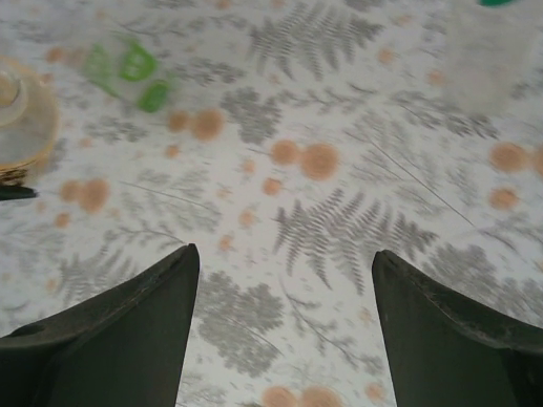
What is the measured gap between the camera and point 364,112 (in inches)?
16.55

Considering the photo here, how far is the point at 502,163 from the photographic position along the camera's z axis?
14.26 inches

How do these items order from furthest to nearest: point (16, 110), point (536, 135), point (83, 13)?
point (83, 13)
point (536, 135)
point (16, 110)

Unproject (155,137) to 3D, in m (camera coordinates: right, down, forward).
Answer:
(-0.141, -0.080, 0.512)

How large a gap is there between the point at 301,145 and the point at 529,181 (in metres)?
0.22

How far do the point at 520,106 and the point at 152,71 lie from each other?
0.37m

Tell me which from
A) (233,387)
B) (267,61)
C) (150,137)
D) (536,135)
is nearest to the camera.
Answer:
(536,135)

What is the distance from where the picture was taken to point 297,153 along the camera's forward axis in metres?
0.44

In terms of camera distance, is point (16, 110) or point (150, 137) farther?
point (150, 137)

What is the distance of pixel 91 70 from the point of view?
426 millimetres

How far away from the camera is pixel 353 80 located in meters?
0.43

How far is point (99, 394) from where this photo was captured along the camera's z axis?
74 mm

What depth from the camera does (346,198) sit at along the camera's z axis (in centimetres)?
40.8

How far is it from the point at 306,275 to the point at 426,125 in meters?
0.19

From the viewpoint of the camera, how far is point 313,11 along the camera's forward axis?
470mm

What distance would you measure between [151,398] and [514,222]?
34.6 cm

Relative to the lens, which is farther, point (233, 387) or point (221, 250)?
point (221, 250)

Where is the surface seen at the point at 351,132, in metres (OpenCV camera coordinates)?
(0.082, -0.073, 0.421)

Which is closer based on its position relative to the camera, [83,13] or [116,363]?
[116,363]

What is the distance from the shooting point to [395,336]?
0.386 feet

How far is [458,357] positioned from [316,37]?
1.455ft

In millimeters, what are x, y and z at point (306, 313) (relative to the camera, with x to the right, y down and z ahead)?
(34, 106, 397)

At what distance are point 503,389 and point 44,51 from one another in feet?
2.37
